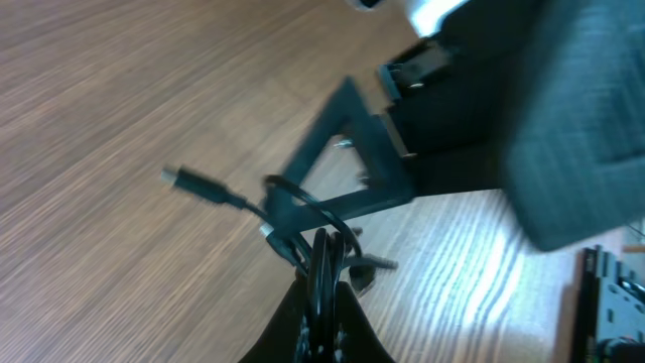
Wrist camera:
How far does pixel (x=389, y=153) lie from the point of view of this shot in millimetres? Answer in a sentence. In this image, the depth of pixel (x=389, y=153) is roughly 153 mm.
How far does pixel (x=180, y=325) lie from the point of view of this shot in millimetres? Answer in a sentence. In this image, the depth of pixel (x=180, y=325) is roughly 251 mm.
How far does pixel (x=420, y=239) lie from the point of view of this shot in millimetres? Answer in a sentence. In this image, the depth of pixel (x=420, y=239) is roughly 349 mm.
